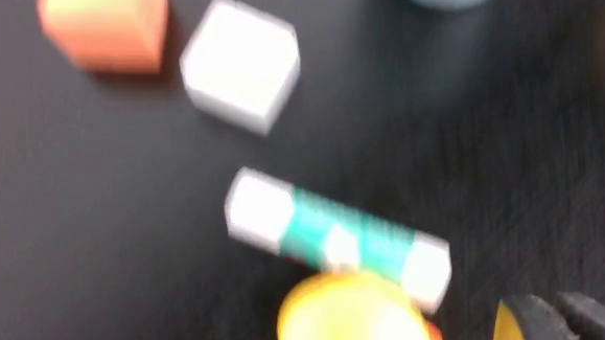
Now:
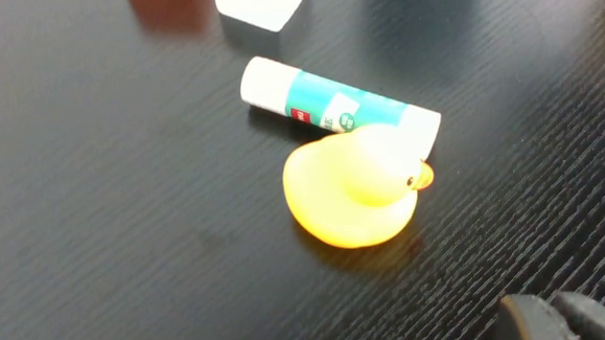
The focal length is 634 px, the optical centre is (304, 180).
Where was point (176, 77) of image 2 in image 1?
[152, 173]
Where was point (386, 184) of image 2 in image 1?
out of view
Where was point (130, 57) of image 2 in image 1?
[98, 143]
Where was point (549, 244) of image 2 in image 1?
out of view
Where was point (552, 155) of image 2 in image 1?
[562, 280]
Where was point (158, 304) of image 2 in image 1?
out of view
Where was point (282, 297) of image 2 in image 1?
out of view
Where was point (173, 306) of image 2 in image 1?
out of view
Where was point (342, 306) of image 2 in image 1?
out of view
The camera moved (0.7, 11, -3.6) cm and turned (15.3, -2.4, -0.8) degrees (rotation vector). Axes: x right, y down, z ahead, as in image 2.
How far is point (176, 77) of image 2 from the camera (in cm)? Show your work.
Same point in image 1: (152, 173)
Lens distortion: small
Corrected for the turn = (152, 173) rotated by (-15.3, 2.4, 0.8) degrees = (174, 343)
Parallax in y = 343 - 77 = 266 px
Pixels from centre = 343 - 180 = 163 px
Depth = (focal length * move down - pixels from centre * move ahead) / parallax = (634 * 11 - 163 * (-3.6)) / 266 = (6974 - (-586.8)) / 266 = 7560.8 / 266 = 28.4 cm
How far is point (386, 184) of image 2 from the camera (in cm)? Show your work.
Same point in image 1: out of view, so can't triangulate
Depth by eye: about 20.7 cm
